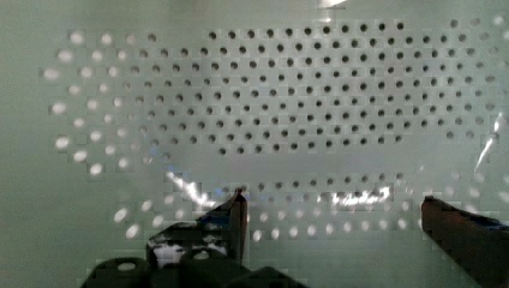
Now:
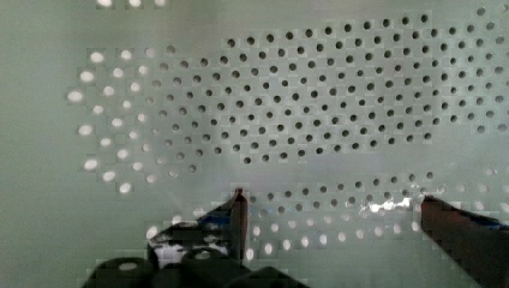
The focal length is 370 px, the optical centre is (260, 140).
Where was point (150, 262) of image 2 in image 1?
on the gripper
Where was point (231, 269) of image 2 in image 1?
on the gripper
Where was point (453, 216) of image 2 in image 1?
on the gripper
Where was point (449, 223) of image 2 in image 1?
on the gripper
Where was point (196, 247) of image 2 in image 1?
on the gripper
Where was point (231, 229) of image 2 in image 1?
on the gripper
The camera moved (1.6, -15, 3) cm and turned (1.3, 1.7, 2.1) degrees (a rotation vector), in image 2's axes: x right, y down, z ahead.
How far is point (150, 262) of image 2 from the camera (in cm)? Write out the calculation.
In image 1: it moves with the camera, so can't triangulate
Estimated depth ≈ 10.2 cm
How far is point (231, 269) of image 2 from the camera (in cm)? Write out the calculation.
In image 1: it moves with the camera, so can't triangulate
Estimated depth ≈ 9.6 cm
